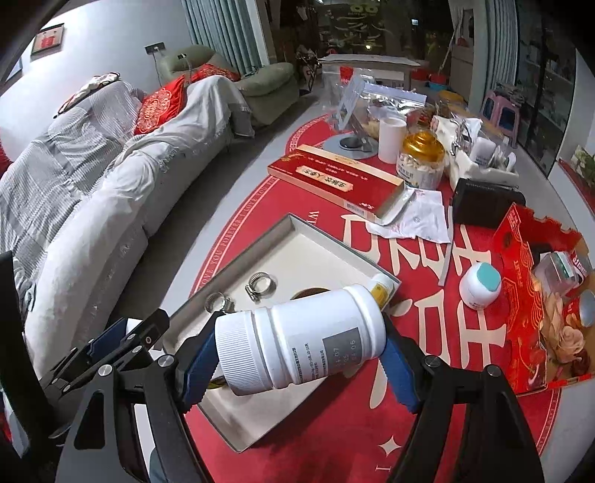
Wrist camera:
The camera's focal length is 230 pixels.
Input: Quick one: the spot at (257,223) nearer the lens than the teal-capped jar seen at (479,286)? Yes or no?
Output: no
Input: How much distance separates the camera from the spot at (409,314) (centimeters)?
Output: 27 centimeters
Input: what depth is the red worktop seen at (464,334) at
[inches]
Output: 9 inches
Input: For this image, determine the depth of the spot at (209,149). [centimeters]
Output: 113 centimeters
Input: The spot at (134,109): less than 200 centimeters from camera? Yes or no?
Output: yes
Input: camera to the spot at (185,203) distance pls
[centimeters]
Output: 120 centimeters
